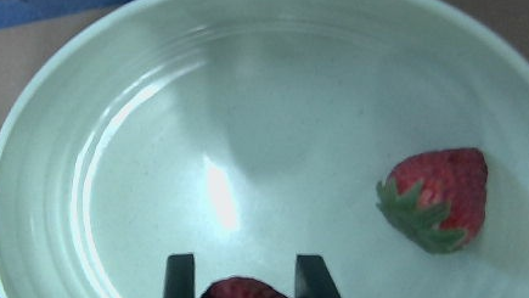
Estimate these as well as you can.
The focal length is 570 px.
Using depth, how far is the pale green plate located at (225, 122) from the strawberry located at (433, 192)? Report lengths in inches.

2.7 inches

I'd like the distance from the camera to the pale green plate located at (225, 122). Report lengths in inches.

7.4 inches

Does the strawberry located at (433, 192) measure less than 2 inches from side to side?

yep

